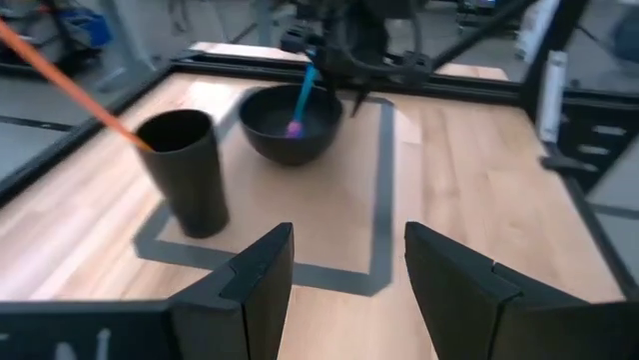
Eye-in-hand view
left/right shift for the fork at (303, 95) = 42 mm left
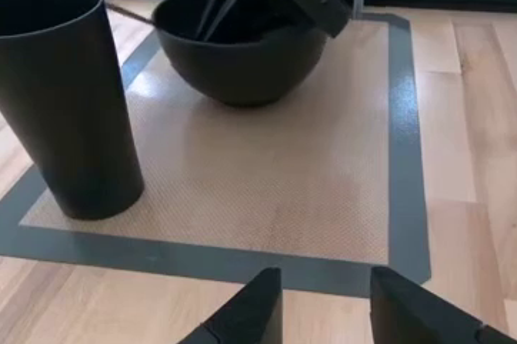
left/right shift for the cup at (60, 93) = 131 mm left
